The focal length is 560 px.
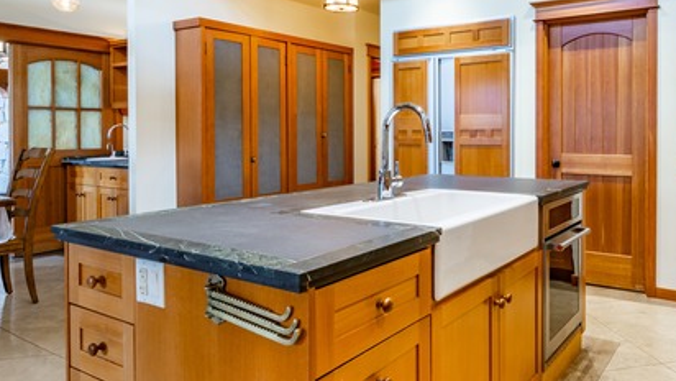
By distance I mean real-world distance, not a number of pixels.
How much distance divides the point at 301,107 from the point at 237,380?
16.1 feet

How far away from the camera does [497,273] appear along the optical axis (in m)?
1.91

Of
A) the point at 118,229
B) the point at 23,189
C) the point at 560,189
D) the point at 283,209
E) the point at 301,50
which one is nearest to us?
the point at 118,229

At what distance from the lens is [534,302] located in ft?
7.31

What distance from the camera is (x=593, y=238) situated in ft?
13.3

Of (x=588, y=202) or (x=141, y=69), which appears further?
(x=141, y=69)

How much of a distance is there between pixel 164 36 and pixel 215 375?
15.5 feet

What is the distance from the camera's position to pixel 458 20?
4738mm

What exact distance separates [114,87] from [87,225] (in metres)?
5.51

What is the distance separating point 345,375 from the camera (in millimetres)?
1246

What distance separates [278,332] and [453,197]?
1.47 metres

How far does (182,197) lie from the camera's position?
5665mm

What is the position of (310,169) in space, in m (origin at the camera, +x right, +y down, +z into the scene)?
(-0.25, -0.22, 6.22)

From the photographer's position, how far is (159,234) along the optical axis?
1.60 m

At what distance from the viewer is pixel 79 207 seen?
6500 millimetres

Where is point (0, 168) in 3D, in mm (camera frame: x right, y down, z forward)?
(-3378, -219, 6622)

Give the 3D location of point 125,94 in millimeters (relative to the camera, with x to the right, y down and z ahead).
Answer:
(-2288, -1066, 6910)

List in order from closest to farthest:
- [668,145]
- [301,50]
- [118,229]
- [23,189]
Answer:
1. [118,229]
2. [668,145]
3. [23,189]
4. [301,50]

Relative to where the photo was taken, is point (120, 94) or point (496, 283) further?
point (120, 94)

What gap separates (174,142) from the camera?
18.7 feet

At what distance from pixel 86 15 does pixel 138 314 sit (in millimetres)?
5850

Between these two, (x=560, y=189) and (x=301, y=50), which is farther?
(x=301, y=50)

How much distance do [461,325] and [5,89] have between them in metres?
6.55
